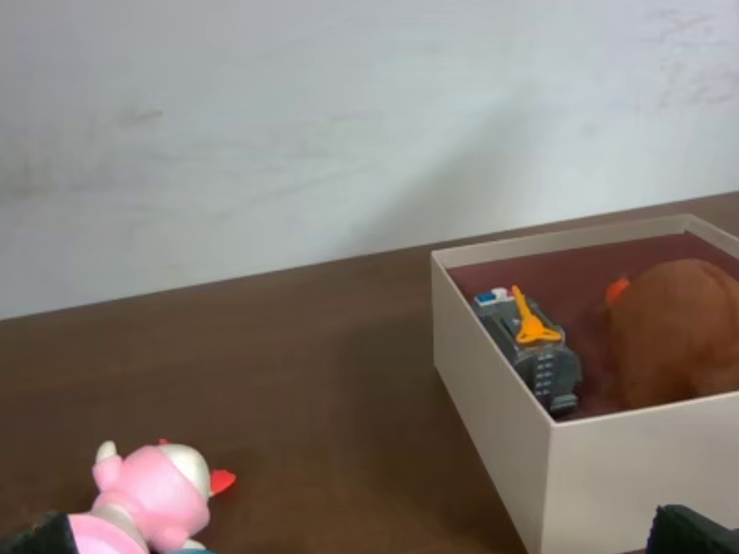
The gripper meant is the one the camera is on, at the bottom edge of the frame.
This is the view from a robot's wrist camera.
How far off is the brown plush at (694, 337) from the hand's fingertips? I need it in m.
0.300 meters
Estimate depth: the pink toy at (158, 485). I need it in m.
0.304 meters
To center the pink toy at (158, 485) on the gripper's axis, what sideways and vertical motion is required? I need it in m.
left 0.108 meters / down 0.133 meters
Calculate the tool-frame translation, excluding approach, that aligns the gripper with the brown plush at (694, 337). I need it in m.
right 0.182 meters / down 0.077 meters
